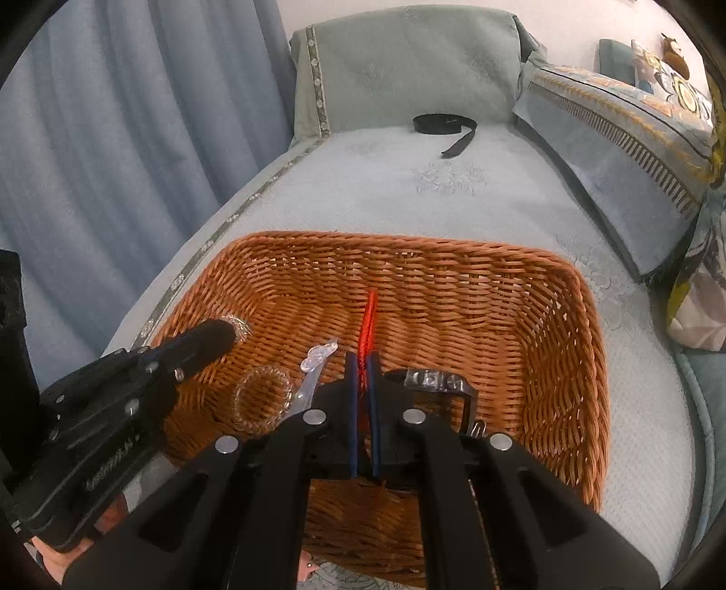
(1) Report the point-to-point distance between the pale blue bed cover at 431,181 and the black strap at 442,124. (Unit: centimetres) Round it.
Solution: 40 cm
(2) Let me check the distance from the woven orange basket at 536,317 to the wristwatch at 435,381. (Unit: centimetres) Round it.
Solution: 10 cm
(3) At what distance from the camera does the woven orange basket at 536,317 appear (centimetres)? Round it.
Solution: 17 cm
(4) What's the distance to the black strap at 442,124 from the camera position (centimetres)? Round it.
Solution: 65 cm
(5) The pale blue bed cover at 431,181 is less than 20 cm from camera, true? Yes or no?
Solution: No
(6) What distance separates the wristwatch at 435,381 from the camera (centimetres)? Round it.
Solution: 12 cm
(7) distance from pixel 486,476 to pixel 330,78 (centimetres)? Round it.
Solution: 104 cm
